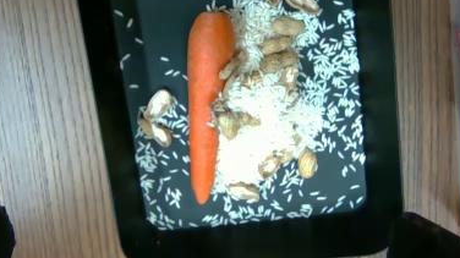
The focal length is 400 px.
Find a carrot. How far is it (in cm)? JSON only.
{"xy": [213, 36], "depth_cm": 25.4}
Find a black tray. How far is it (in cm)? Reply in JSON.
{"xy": [345, 234], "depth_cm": 29.0}
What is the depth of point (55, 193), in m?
0.307
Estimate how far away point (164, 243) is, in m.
0.299
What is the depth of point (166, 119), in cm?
28.9
